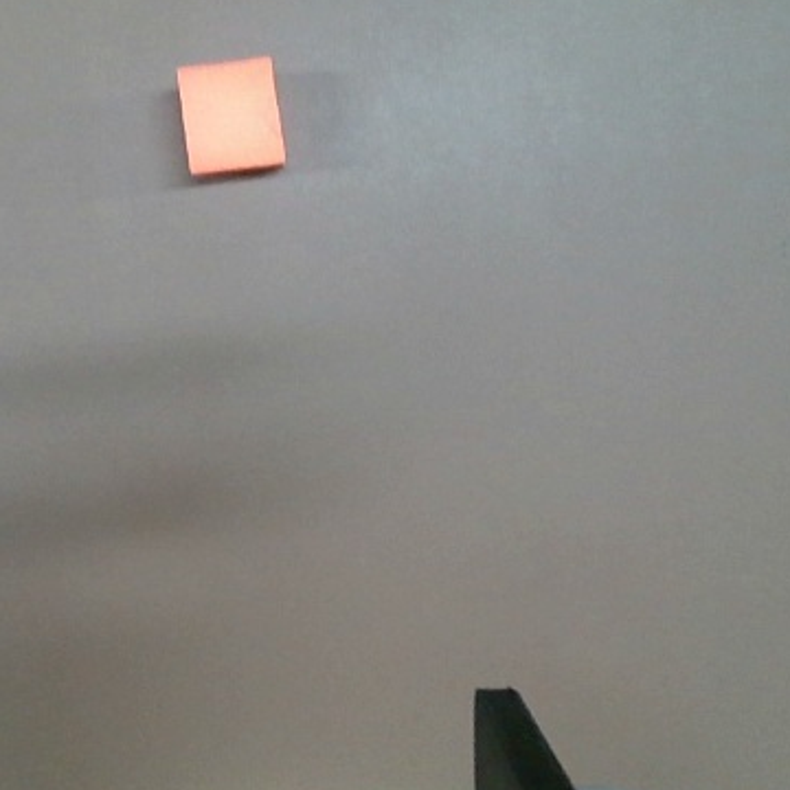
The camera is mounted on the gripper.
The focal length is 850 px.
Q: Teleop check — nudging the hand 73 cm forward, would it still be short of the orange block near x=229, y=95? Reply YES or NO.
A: NO
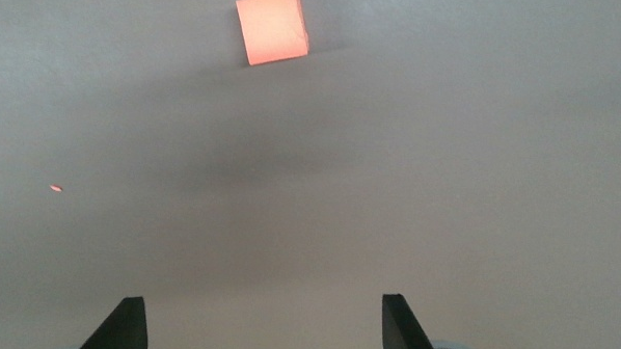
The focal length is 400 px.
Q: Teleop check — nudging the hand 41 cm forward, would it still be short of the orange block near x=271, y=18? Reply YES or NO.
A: NO
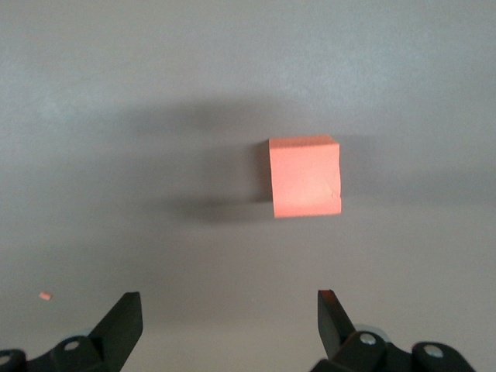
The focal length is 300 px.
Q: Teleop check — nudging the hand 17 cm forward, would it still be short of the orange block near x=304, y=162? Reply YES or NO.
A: NO
